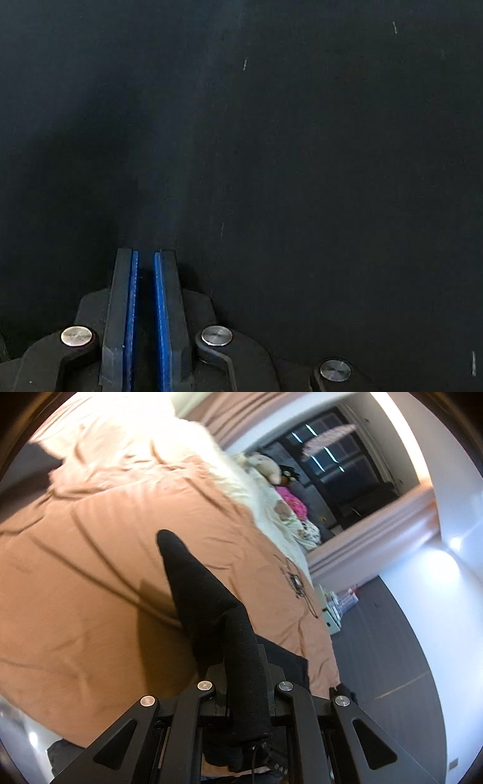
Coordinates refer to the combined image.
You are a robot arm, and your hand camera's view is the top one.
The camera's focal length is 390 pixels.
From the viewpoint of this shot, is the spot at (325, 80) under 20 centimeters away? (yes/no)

Yes.

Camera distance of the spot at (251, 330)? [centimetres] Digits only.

12.0

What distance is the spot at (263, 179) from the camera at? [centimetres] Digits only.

13.5

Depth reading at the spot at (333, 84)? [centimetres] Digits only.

13.4

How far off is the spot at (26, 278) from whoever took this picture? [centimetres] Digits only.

12.0

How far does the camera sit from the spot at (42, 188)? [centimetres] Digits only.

13.0

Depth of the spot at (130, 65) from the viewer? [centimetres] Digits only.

15.3

